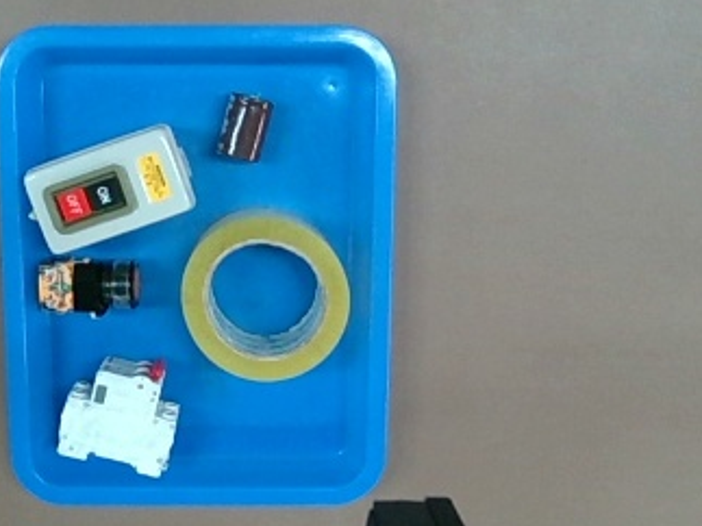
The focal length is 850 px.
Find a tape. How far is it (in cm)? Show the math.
Location: (257, 357)
Edges: (266, 211), (266, 381)
Span in pixels = 381 - 211 = 170 px
Physical span: about 11.5 cm
Distance = focal length * physical span / span in pixels = 850 * 11.5 / 170 = 57.5 cm
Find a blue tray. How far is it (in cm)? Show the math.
Location: (301, 440)
Edges: (194, 27), (194, 503)
Span in pixels = 503 - 27 = 476 px
Physical span: about 33.0 cm
Distance = focal length * physical span / span in pixels = 850 * 33.0 / 476 = 58.9 cm
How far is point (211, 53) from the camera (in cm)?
56.1
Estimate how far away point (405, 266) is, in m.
0.603
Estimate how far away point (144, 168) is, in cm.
53.8
